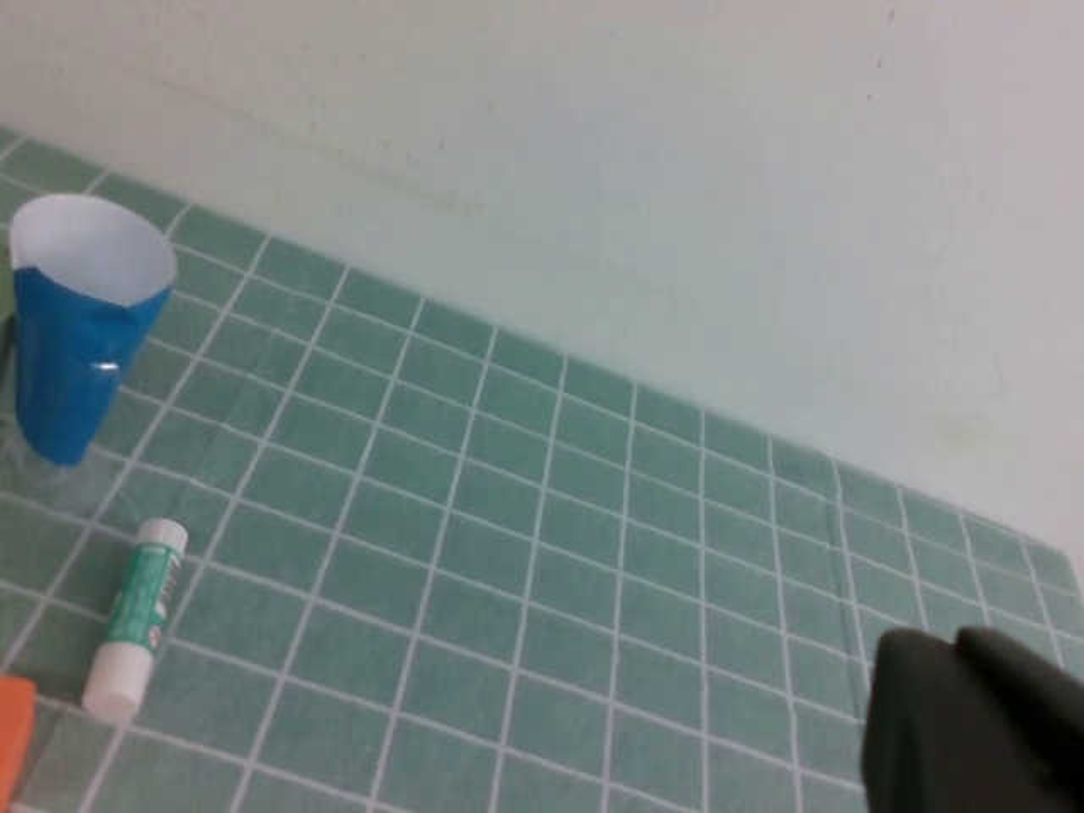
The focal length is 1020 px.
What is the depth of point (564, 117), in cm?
57.2
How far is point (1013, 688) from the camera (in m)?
0.097
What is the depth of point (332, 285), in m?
0.621
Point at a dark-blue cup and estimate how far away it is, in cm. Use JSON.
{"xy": [77, 331], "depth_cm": 36.1}
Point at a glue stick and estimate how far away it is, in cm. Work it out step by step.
Location: (138, 619)
Opposite edges: (106, 720), (166, 518)
Size in pixels = √((166 − 106)² + (720 − 518)²) = 211 px
Actual size ≈ 8.6 cm
Depth = focal length × actual size / size in pixels = 1020 × 8.6 / 211 = 41.6 cm
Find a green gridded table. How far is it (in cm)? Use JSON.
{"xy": [510, 561], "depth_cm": 52.0}
